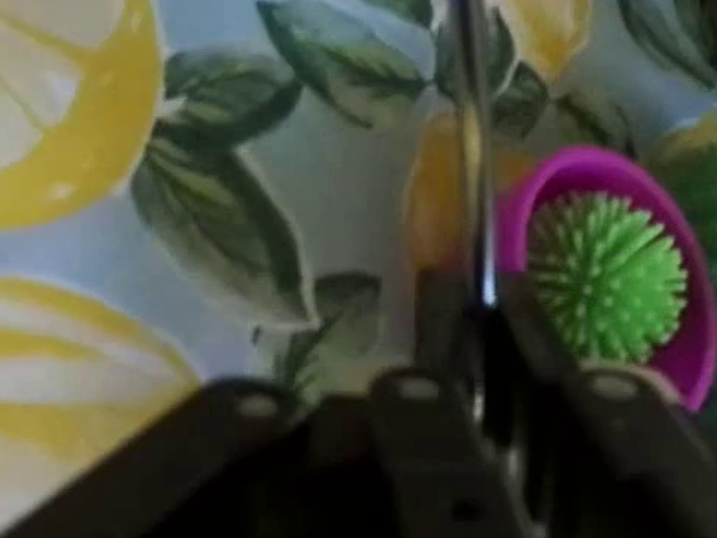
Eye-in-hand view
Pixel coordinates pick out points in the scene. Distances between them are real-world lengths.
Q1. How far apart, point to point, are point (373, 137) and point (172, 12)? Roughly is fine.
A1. 5 centimetres

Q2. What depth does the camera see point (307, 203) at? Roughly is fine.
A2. 22 centimetres

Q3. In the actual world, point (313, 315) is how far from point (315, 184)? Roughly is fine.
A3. 3 centimetres

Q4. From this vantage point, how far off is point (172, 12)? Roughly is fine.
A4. 21 centimetres

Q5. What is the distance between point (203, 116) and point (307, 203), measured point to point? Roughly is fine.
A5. 3 centimetres

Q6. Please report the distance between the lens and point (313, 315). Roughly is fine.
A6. 22 centimetres

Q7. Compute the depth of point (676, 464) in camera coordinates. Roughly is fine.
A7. 11 centimetres

